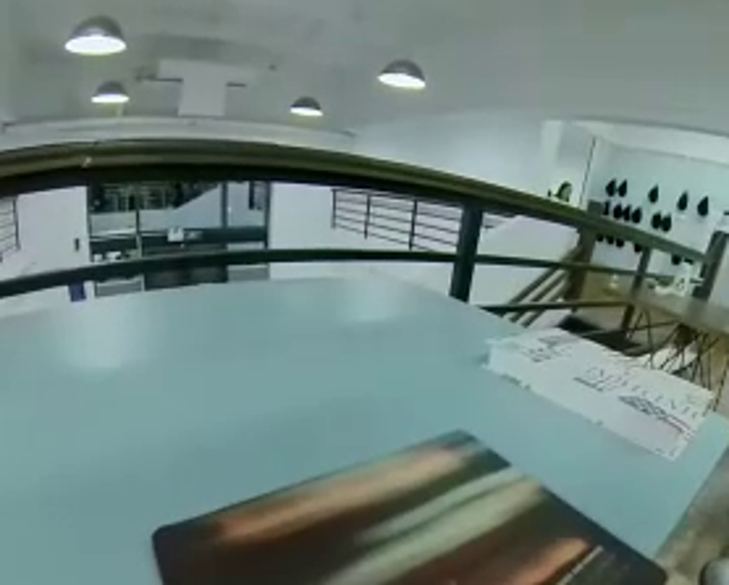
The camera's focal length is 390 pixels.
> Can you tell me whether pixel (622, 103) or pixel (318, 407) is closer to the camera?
Should be pixel (318, 407).
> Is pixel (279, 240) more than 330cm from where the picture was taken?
yep
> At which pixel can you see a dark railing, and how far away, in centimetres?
(182, 174), 82cm
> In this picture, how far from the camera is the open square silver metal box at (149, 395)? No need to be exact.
I don't see the open square silver metal box anywhere in the frame.
